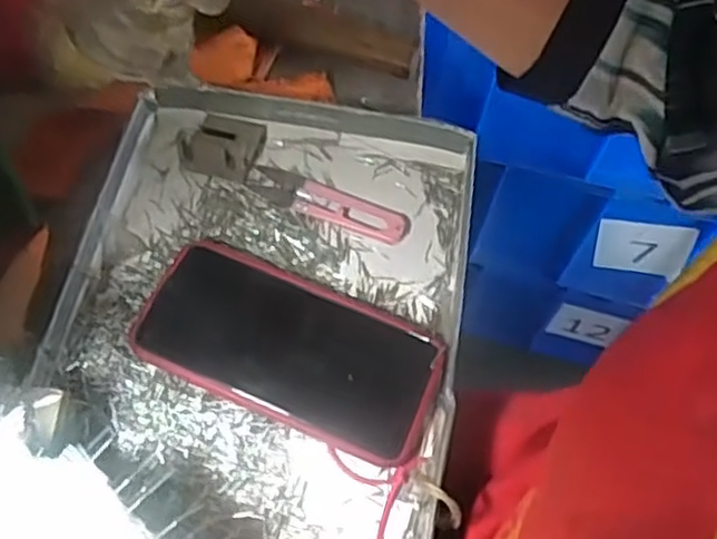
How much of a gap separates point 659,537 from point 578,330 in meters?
0.888

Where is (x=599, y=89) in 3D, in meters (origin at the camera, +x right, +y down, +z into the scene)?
(0.102, -0.076, 0.316)

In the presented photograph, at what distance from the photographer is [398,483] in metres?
0.386

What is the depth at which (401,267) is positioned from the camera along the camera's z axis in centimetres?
44.7

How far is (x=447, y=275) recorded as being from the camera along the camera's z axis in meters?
0.448

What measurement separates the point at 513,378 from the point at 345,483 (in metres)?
0.825

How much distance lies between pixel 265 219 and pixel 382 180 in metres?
0.079

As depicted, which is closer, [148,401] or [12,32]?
[12,32]

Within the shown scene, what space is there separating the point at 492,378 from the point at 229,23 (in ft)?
2.620

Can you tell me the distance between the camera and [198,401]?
0.396m

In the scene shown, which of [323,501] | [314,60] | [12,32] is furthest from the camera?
[314,60]

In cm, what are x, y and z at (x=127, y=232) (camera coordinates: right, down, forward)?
(-13.8, -2.2, 44.6)

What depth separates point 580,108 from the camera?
1.072 ft

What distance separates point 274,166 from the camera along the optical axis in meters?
0.482

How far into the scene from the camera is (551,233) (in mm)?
861

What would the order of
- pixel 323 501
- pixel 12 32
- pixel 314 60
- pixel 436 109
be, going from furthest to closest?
pixel 436 109
pixel 314 60
pixel 323 501
pixel 12 32

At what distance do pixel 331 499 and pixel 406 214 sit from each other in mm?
179

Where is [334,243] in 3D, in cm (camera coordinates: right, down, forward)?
(-1.4, -1.6, 45.1)

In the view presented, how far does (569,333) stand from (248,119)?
0.738 metres

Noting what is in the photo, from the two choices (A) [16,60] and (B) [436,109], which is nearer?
(A) [16,60]

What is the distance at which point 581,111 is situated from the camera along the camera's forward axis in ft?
1.079

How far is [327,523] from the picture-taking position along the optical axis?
0.377 meters

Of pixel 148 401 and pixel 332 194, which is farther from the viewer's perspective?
pixel 332 194
